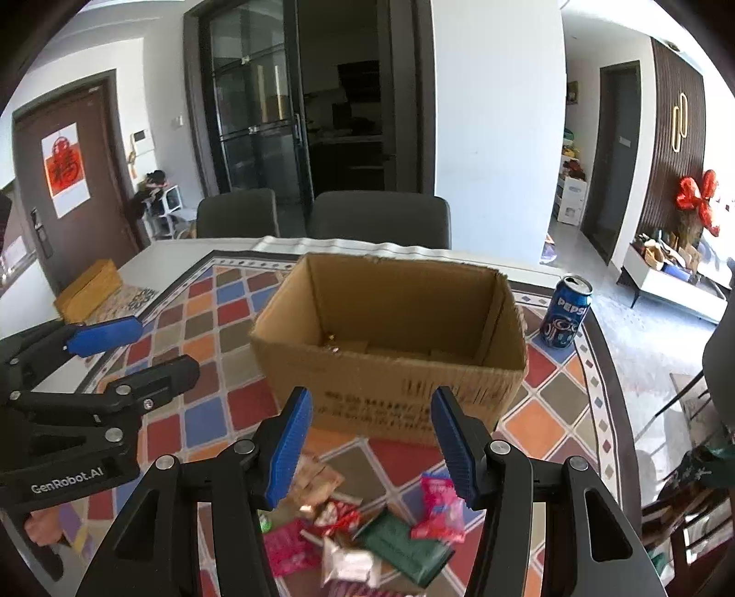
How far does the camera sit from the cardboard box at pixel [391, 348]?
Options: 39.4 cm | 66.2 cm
39.4 cm
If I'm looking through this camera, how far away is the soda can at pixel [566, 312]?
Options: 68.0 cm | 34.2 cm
34.2 cm
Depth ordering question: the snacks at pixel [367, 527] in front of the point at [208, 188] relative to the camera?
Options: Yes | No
Yes
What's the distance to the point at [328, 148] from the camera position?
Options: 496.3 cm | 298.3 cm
298.3 cm
